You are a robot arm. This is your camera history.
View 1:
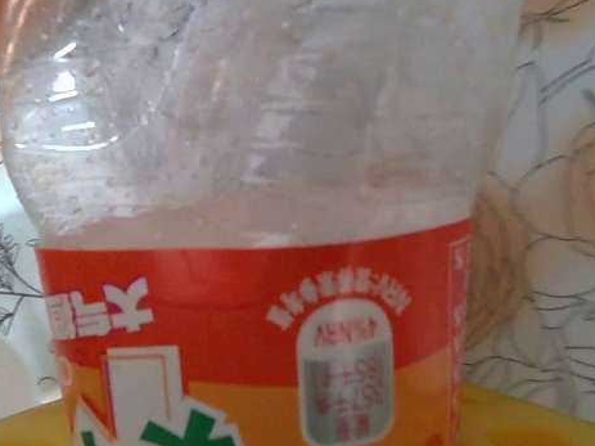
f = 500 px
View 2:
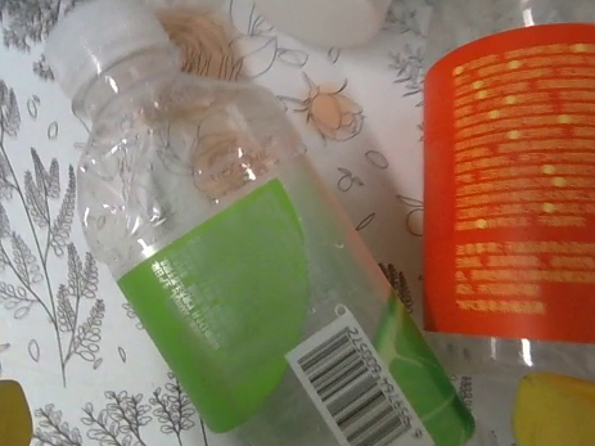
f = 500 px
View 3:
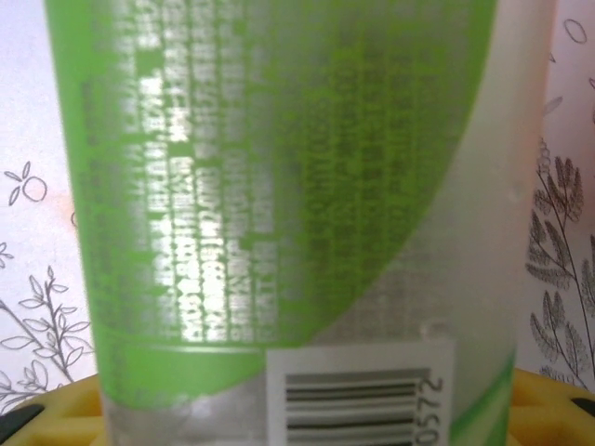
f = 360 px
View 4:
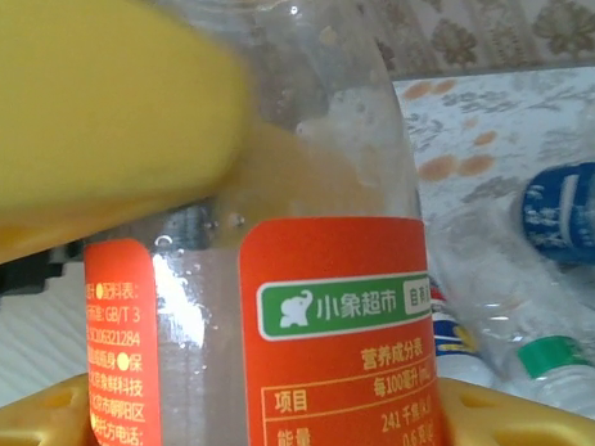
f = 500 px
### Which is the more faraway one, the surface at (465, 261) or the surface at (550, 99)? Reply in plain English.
It's the surface at (550, 99).

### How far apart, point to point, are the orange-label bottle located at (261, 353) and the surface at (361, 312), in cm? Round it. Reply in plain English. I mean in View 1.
The distance is about 1 cm.

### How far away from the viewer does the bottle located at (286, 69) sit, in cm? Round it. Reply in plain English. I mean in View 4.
It's roughly 7 cm from the lens.

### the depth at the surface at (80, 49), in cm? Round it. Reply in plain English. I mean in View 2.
Close to 12 cm.

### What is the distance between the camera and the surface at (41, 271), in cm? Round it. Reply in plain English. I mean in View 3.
9 cm from the camera.

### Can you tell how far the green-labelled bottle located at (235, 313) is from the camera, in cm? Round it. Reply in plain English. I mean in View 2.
The camera is 11 cm from the green-labelled bottle located at (235, 313).

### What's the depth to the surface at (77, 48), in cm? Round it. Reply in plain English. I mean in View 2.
The camera is 12 cm from the surface at (77, 48).

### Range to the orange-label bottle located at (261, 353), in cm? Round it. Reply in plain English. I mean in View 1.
That's 5 cm.

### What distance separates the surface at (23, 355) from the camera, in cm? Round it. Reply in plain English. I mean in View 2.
That's 15 cm.

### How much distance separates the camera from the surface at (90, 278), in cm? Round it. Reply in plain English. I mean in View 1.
5 cm or so.

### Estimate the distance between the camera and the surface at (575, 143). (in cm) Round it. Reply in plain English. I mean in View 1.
That's 9 cm.

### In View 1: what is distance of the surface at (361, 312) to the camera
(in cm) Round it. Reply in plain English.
Estimated at 5 cm.

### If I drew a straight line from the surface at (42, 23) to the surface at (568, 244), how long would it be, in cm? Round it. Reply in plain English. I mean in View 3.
Around 15 cm, point to point.

